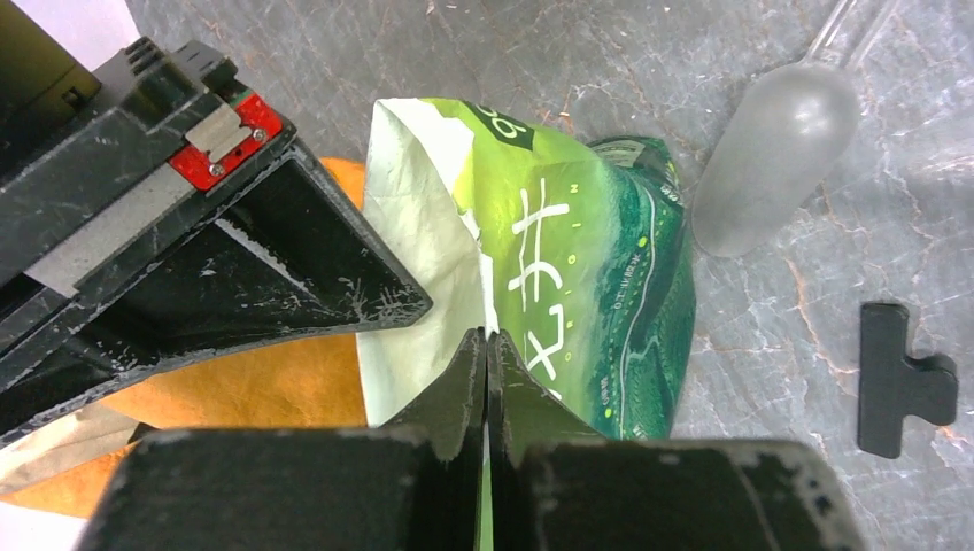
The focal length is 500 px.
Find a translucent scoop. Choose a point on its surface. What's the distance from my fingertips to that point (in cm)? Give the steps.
Where the fingertips would meet: at (489, 339), depth ≈ 14.9 cm
Translucent scoop: at (793, 125), depth ≈ 25.3 cm
Ahead = object depth − fingertip depth = 25.3 − 14.9 = 10.4 cm
Right of the fingertips ≈ 15.5 cm
Down from the fingertips ≈ -9.6 cm
Straight-line distance = √(ahead² + right² + down²) = √(10.4² + 15.5² + (-9.6)²) = 21.0 cm
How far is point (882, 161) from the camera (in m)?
0.270
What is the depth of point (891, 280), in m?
0.286
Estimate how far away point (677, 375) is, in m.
0.309
